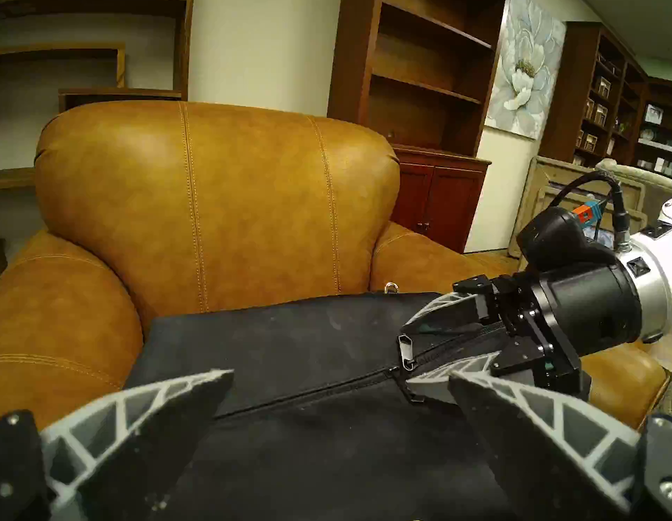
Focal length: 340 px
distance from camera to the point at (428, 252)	805mm
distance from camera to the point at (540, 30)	2207mm
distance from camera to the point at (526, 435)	69mm
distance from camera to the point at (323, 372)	244mm
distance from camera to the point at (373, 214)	831mm
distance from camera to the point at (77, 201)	555mm
